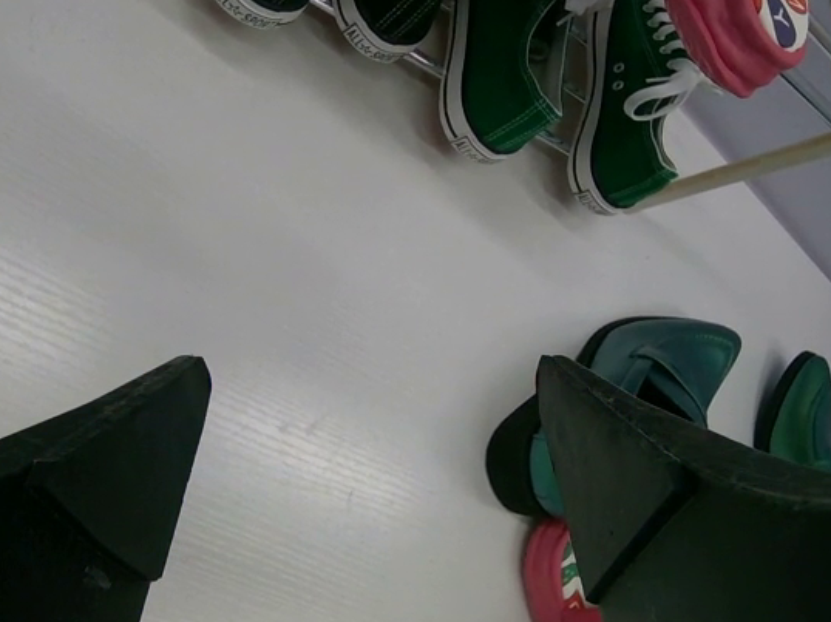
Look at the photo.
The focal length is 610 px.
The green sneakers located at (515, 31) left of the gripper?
No.
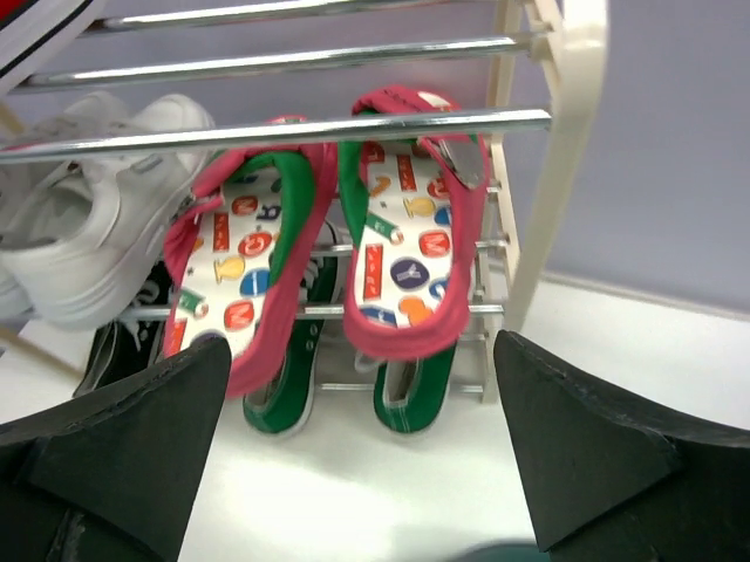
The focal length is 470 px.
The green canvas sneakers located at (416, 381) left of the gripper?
No.
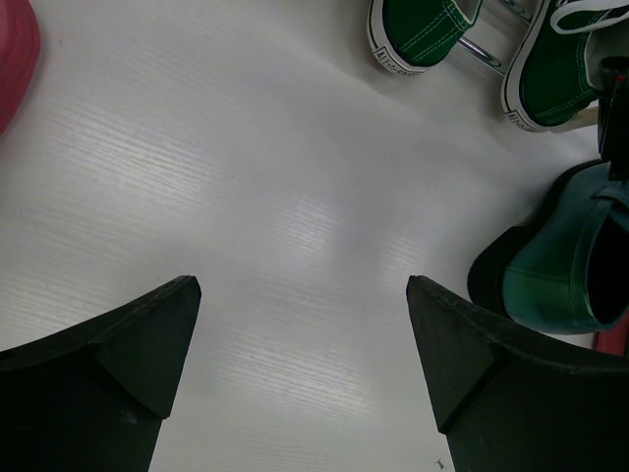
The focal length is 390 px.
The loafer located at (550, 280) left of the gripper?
No.
